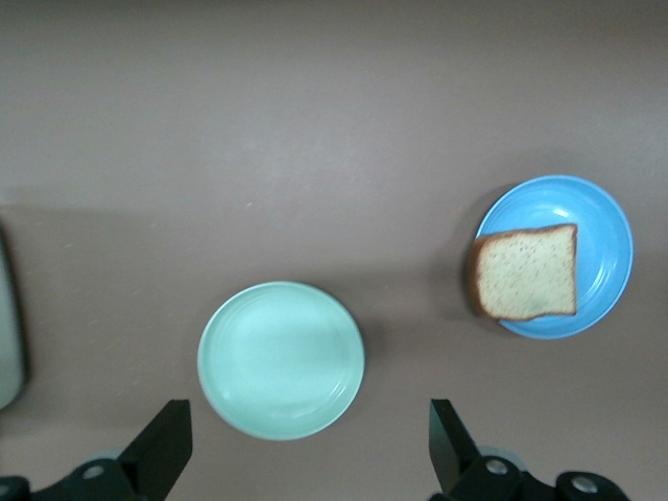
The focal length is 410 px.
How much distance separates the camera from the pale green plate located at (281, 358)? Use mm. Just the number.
508
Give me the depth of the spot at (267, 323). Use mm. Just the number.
501
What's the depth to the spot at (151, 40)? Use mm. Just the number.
466
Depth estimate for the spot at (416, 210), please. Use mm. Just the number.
499
